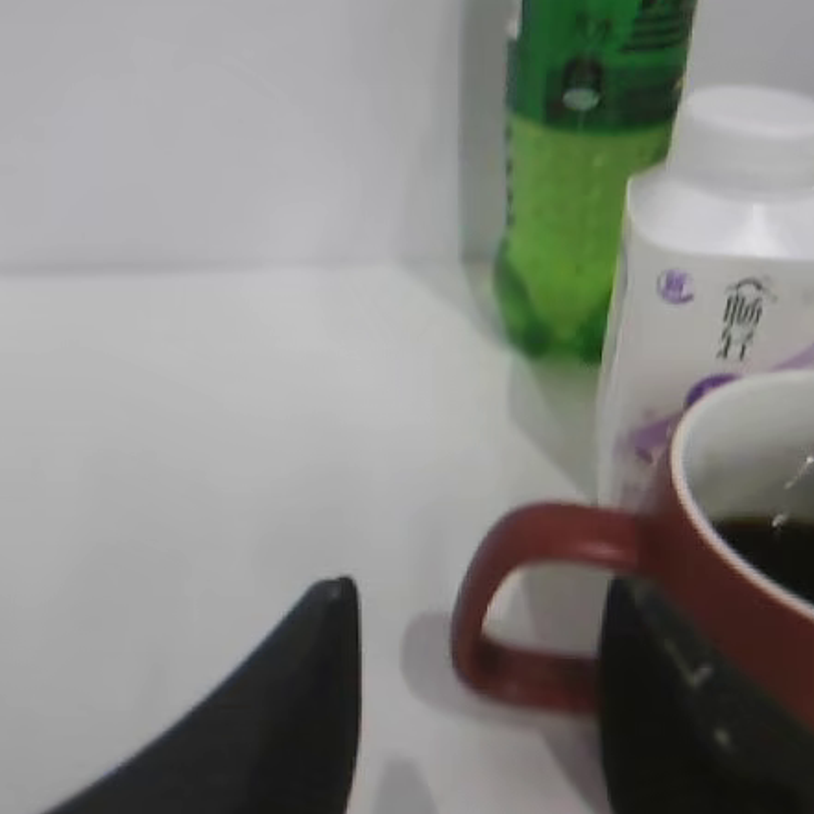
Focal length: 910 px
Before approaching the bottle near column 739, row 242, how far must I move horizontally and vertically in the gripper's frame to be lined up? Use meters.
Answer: 0.066 m right / 0.032 m up
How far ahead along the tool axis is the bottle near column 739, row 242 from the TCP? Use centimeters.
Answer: 12.6 cm
